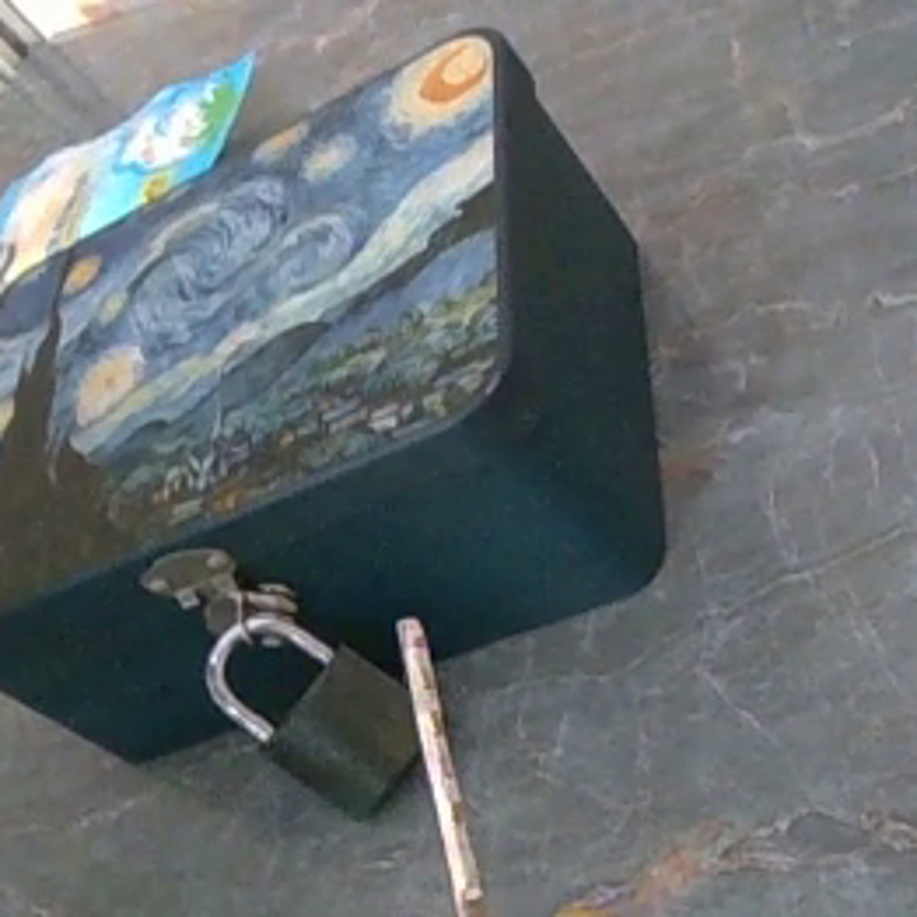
### Is the padlock seen at (348, 736) more than 0.071m wide, edge to edge? (Y/N)
N.

### Distance of the padlock seen at (348, 736) from the lens? Reply in plain English.
Maybe 0.306m.

